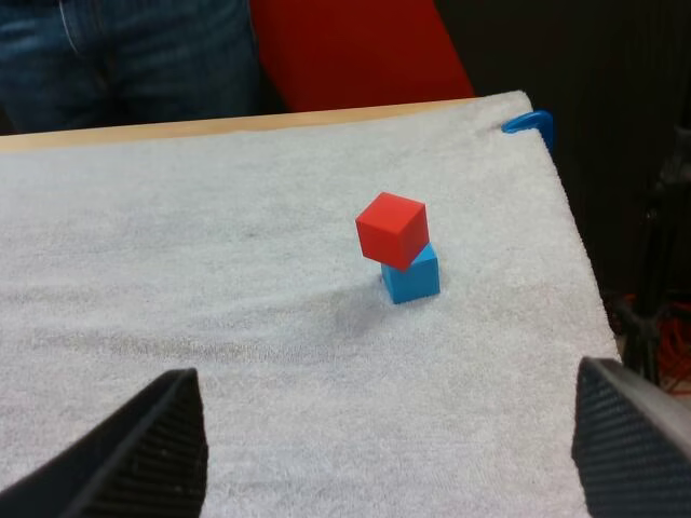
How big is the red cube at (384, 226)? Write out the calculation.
Physical span ≈ 6.0 cm
Endpoints: (358, 216), (427, 243)
Apparent span = √((427 − 358)² + (243 − 216)²) = 74 px
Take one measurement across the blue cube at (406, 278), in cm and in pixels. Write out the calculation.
Physical span ≈ 4.4 cm
Endpoints: (386, 287), (437, 267)
Apparent span = √((437 − 386)² + (287 − 267)²) = 55 px
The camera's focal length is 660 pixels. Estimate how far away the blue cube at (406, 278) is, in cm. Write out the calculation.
Depth = focal length × physical span ÷ apparent span = 660 × 4.4 ÷ 55 = 52.8 cm
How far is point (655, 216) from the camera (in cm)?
85.8
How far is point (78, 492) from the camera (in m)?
0.07
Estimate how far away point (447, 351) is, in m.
0.49
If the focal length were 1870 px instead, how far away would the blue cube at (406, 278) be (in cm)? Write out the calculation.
Depth = focal length × physical span ÷ apparent span = 1870 × 4.4 ÷ 55 = 149.6 cm
